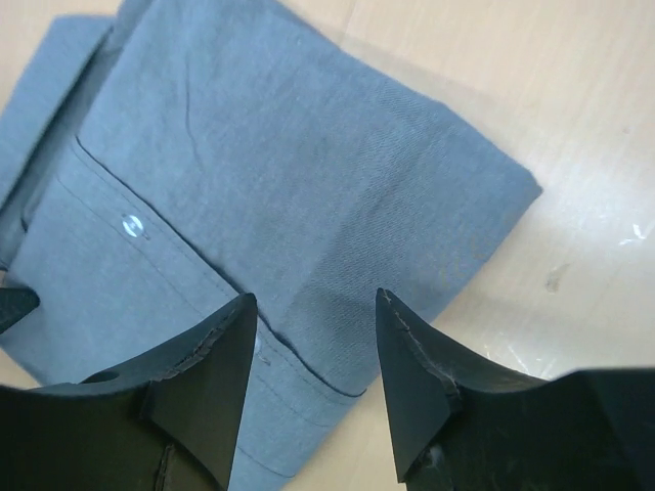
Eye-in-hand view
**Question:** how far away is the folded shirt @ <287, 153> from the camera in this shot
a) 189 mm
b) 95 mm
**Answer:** a

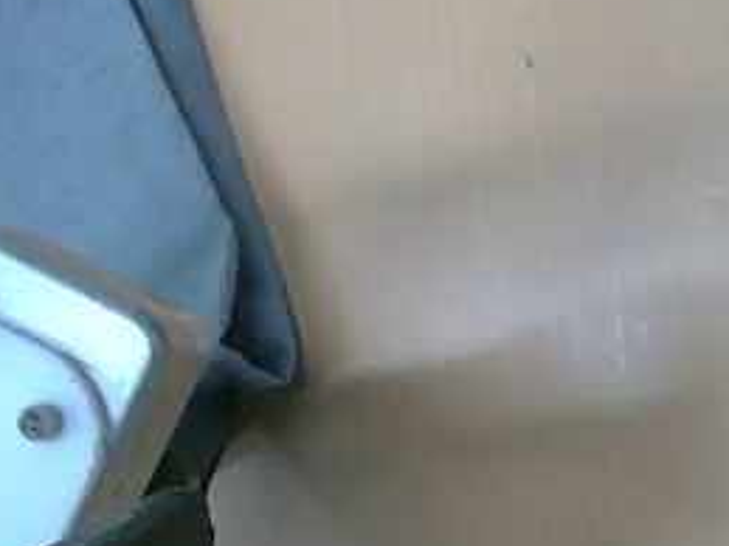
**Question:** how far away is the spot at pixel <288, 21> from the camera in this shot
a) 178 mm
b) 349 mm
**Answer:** b

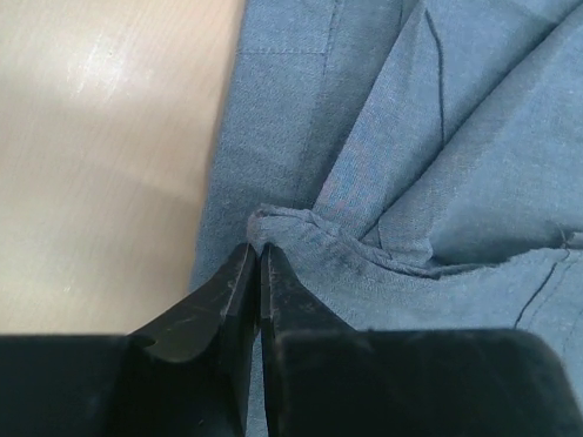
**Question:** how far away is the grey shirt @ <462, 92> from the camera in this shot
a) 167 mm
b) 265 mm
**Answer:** a

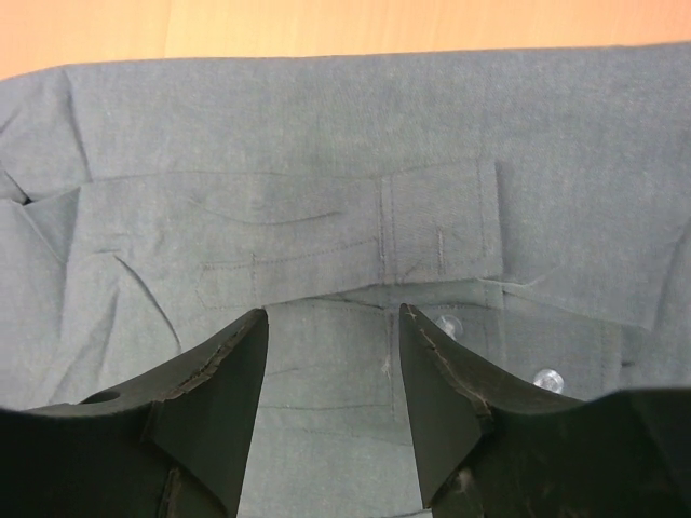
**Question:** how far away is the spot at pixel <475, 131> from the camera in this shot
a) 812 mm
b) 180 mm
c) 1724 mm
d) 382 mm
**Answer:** b

